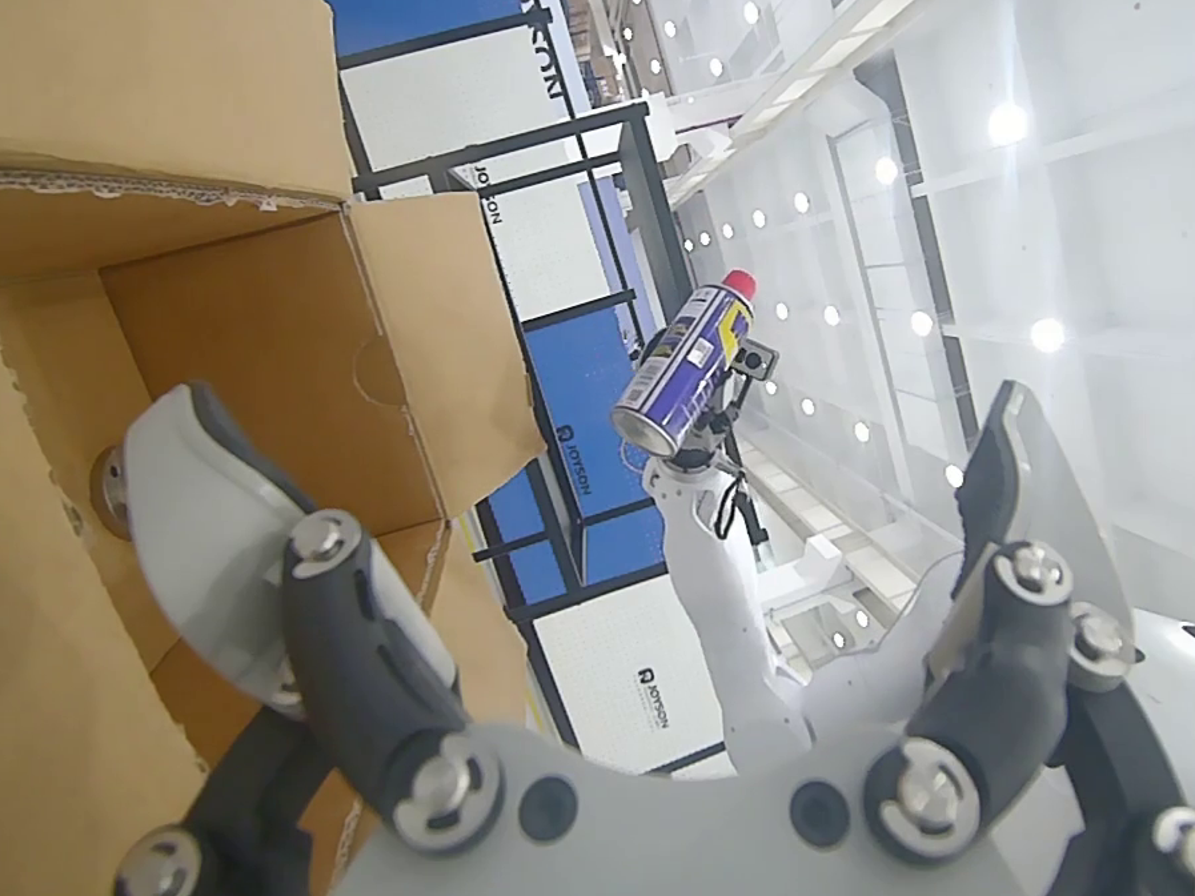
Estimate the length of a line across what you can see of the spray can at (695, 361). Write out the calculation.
Real span ≈ 6.8 cm
Edges: (656, 338), (721, 377)
Apparent span = √((721 - 656)² + (377 - 338)²) = 76 px
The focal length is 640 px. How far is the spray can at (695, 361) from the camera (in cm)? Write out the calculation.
Distance from the camera = focal length × real span / apparent span = 640 × 6.8 / 76 = 57.3 cm
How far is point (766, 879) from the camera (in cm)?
5.7
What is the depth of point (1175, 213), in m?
4.19
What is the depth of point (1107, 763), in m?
0.07
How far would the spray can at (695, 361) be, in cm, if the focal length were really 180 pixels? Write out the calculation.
Distance from the camera = focal length × real span / apparent span = 180 × 6.8 / 76 = 16.1 cm
